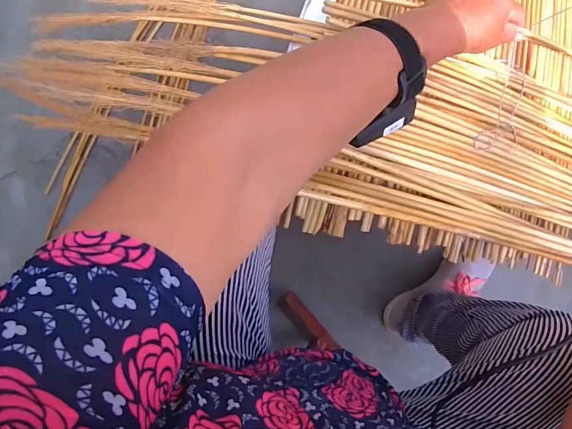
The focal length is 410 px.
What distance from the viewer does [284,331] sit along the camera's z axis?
0.736 meters

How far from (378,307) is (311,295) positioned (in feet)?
0.419

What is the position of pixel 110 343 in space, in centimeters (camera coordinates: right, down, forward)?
(-5.8, 4.1, 12.1)

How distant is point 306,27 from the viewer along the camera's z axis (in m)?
0.453

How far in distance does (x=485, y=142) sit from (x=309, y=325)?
1.473 ft

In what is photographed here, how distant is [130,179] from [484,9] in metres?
0.306

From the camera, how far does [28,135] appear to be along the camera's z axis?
73.0cm

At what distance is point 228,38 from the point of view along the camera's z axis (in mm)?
702

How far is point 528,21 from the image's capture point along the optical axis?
16.71 inches

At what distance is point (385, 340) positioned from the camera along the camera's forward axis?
756 mm

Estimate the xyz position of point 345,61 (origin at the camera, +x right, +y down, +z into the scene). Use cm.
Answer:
(3.4, -9.2, 23.3)

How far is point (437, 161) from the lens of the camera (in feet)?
1.465

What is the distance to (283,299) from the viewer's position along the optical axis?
731 millimetres

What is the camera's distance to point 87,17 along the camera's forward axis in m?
0.495

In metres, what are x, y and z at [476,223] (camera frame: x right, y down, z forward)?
(0.217, 0.009, 0.436)

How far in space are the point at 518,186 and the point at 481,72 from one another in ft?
0.484

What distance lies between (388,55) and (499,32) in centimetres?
14.7
